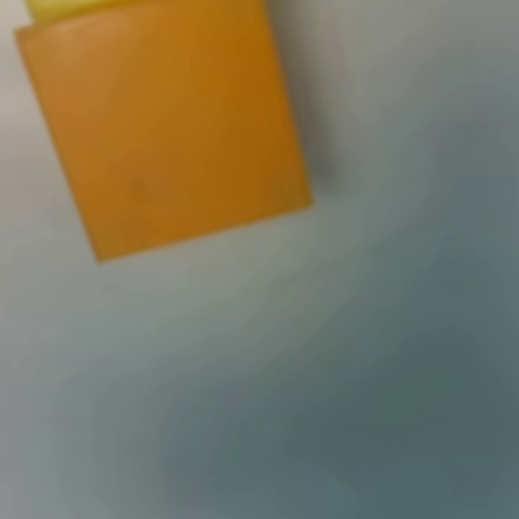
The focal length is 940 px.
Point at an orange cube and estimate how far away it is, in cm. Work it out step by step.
Location: (160, 86)
Edge pixels: (56, 146), (283, 86)
Size in the image = √((283 − 56)² + (146 − 86)²) = 235 px
True size ≈ 3.9 cm
Depth = focal length × true size ÷ size in the image = 940 × 3.9 ÷ 235 = 15.6 cm
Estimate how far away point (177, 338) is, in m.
0.216
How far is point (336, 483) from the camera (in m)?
0.234
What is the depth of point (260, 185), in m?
0.167
